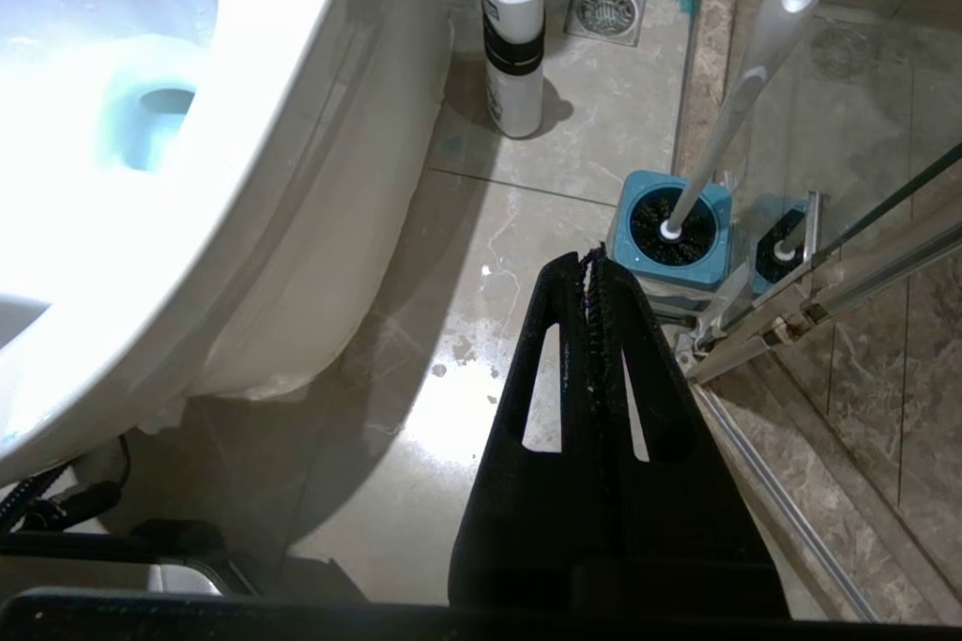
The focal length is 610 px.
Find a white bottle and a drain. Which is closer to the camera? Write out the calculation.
White bottle: pixel (514, 51), depth ≈ 58.9 cm
Drain: pixel (606, 4), depth ≈ 79.5 cm
Comparison: 58.9 < 79.5
Closer: white bottle
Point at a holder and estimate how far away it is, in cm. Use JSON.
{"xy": [672, 233], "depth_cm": 53.5}
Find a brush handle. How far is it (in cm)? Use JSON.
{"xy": [747, 88], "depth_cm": 35.0}
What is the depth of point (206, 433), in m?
0.641
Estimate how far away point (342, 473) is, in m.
0.630
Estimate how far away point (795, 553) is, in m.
0.565
